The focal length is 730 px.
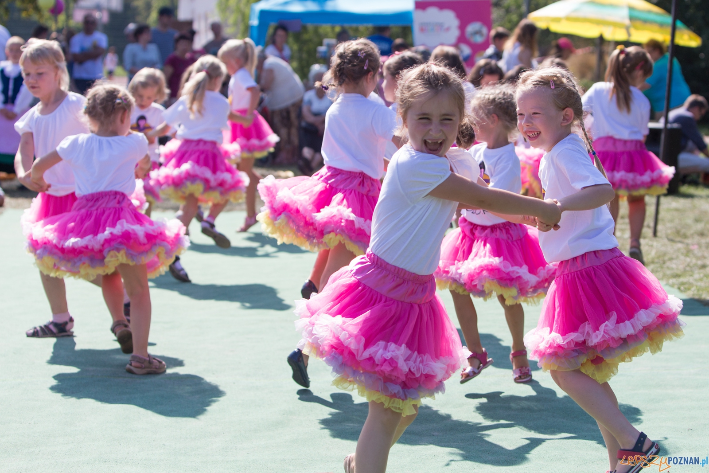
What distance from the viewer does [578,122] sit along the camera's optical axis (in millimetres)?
3084

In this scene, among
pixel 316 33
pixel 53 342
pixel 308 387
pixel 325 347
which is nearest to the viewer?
pixel 325 347

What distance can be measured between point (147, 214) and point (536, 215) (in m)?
5.37

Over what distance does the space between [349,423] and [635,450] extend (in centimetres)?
148

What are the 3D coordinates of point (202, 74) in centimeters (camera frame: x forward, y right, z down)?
(697, -146, -155)

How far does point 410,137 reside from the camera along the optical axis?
2.79 m

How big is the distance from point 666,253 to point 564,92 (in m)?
5.25

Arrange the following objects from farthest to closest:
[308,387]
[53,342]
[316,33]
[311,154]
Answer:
[316,33] → [311,154] → [53,342] → [308,387]

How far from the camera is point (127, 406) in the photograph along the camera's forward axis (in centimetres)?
386

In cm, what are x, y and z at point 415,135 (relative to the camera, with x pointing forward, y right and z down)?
(276, 23, -38)

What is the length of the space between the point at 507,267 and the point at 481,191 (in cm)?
145

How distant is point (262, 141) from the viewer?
28.0 feet

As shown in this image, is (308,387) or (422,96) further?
(308,387)

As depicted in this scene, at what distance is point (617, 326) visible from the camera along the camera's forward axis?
2.81 meters

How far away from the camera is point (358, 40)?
435 centimetres

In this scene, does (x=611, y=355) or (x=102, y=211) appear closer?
(x=611, y=355)

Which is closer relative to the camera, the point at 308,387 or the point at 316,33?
the point at 308,387

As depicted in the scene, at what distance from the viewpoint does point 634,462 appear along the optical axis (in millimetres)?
2705

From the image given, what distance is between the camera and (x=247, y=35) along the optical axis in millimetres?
21172

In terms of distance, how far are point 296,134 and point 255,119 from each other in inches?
216

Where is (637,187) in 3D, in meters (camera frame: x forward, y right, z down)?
(6.77, 2.63, -0.45)

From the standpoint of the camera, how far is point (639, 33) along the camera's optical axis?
36.6ft

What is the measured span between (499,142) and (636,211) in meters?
3.53
